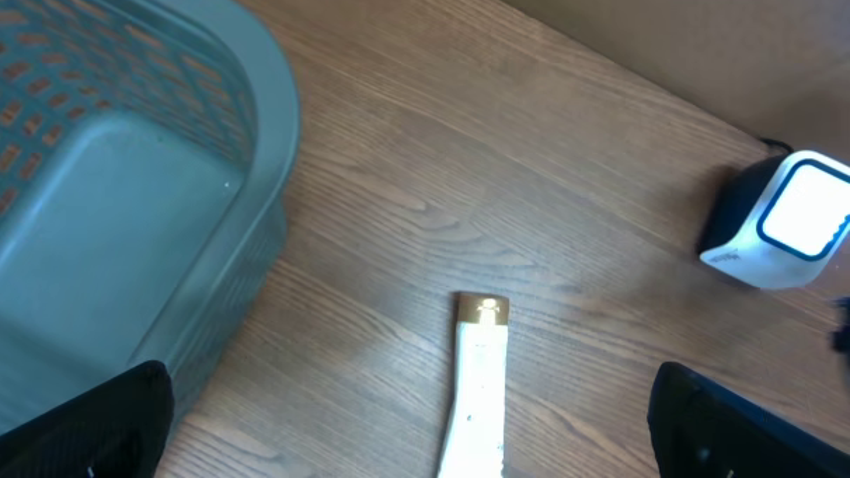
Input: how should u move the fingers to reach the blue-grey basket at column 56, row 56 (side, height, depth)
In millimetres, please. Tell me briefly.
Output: Roughly 273 mm left, 37 mm up and 306 mm forward.
